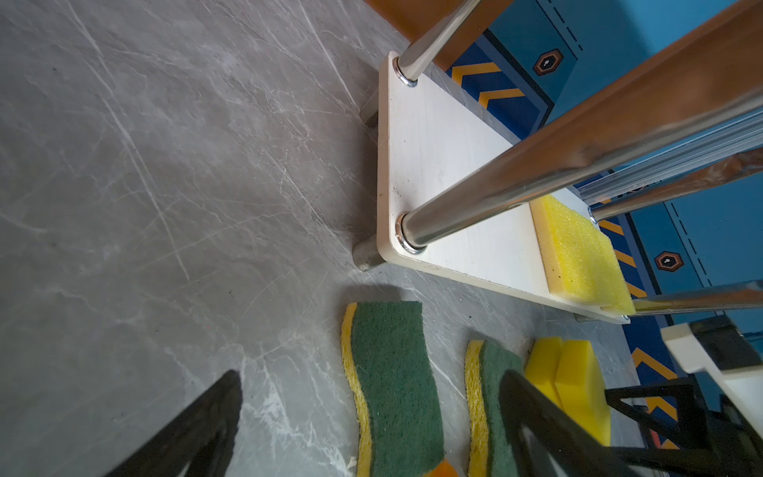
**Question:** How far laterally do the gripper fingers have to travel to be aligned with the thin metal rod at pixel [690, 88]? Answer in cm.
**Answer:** It's 10.4 cm to the right.

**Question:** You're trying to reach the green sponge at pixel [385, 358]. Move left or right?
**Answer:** Hmm, right.

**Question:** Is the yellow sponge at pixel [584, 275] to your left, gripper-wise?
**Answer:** No.

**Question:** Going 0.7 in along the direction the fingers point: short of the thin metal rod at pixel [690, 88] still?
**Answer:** Yes.

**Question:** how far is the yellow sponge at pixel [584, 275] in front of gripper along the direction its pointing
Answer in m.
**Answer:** 0.199 m forward.

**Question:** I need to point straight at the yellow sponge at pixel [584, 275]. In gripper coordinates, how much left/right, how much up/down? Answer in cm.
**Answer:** Go 25.6 cm to the right and 9.6 cm down.

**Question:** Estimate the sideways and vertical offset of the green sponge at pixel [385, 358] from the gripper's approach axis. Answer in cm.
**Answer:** To line the gripper up with the green sponge at pixel [385, 358] in its own frame, it should move 1.2 cm to the right and 7.7 cm down.

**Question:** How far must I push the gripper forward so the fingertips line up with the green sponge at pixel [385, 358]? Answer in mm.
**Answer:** The green sponge at pixel [385, 358]: 76 mm.

